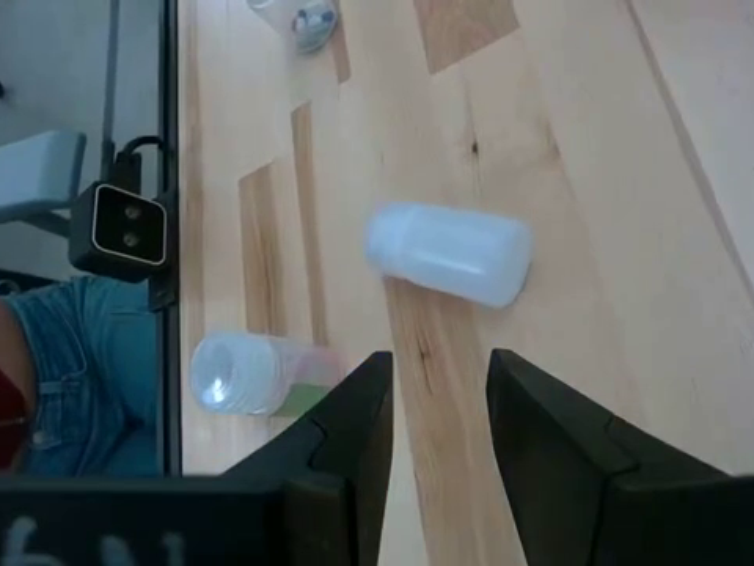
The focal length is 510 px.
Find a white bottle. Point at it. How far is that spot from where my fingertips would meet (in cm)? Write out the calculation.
Where the fingertips would meet: pixel (443, 373), depth: about 10.9 cm
White bottle: pixel (456, 250), depth: about 18.8 cm
Ahead = object depth - fingertip depth = 18.8 - 10.9 = 7.9 cm
Right of the fingertips: about 1.2 cm
Down from the fingertips: about -3.2 cm
Total distance = sqrt(ahead^2 + right^2 + down^2) = sqrt(7.9^2 + 1.2^2 + (-3.2)^2) = 8.6 cm
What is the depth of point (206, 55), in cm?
35.8
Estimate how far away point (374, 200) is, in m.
0.249
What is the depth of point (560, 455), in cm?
6.9
